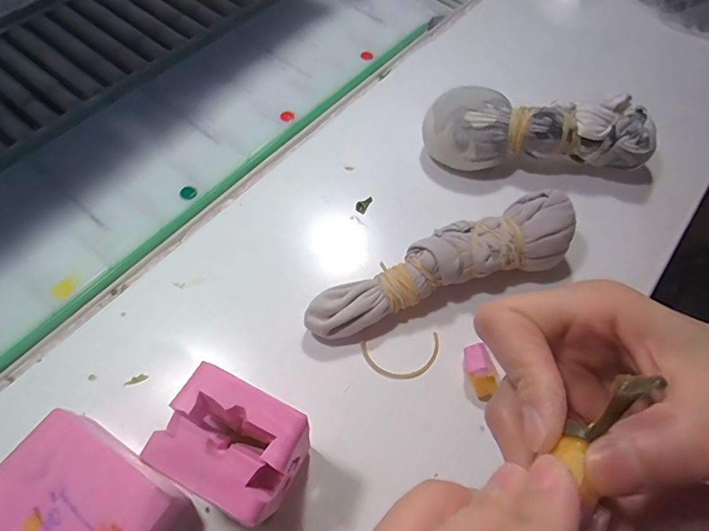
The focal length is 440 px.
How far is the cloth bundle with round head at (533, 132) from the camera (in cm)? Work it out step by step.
Edge pixels: (422, 128), (655, 128)
True size: about 16.7 cm
Size in the image = 655 - 422 = 233 px
Distance = focal length * true size / size in the image = 440 * 16.7 / 233 = 31.5 cm
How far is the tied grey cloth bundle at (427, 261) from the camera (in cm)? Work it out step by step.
Edge pixels: (303, 321), (575, 218)
True size: about 17.4 cm
Size in the image = sqrt((575 - 303)^2 + (321 - 218)^2) = 291 px
Distance = focal length * true size / size in the image = 440 * 17.4 / 291 = 26.3 cm
